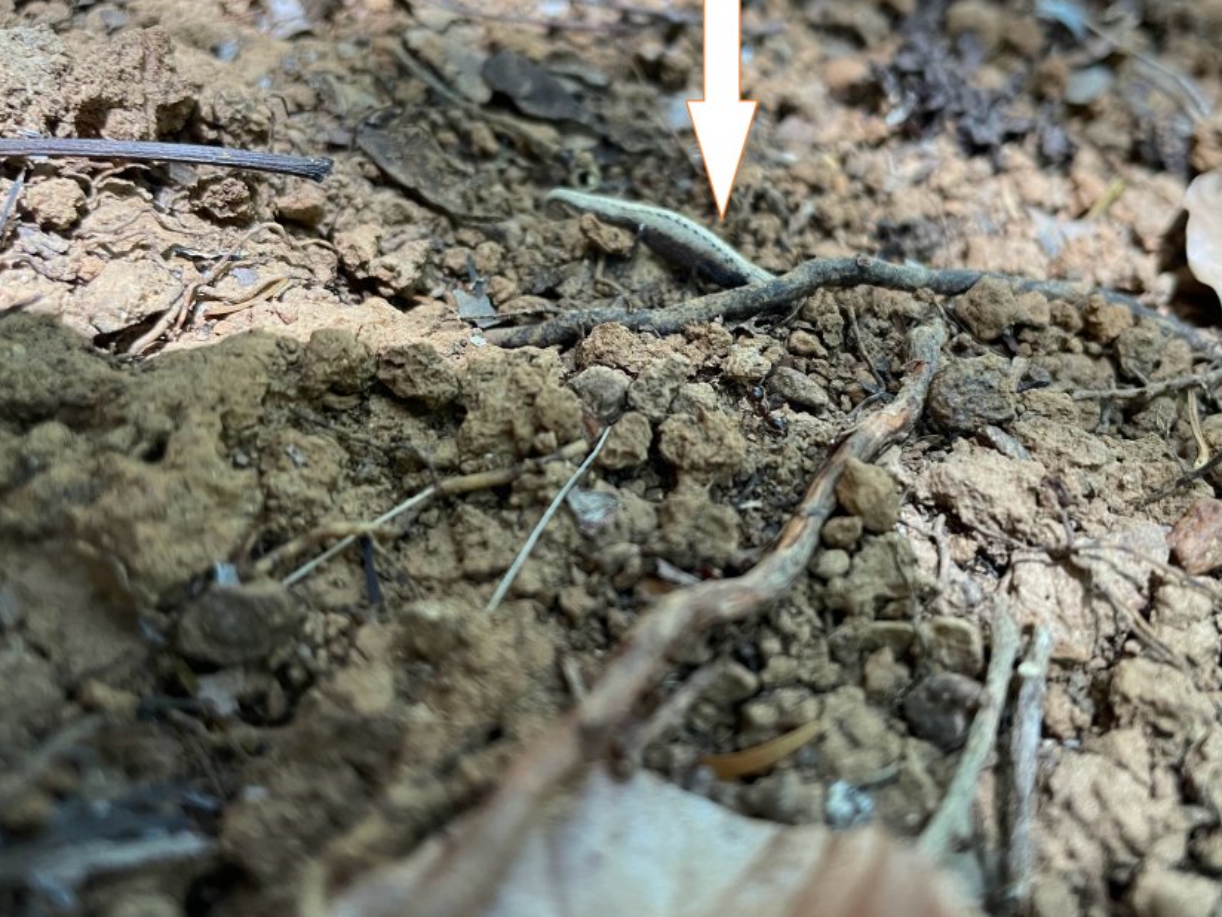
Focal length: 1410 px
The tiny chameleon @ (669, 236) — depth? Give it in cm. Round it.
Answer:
around 17 cm
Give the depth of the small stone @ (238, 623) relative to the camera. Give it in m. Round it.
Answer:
around 0.12 m
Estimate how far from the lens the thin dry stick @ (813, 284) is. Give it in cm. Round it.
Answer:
around 16 cm
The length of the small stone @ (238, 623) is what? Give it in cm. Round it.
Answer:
around 1 cm
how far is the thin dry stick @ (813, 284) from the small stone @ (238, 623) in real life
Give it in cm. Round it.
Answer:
around 8 cm
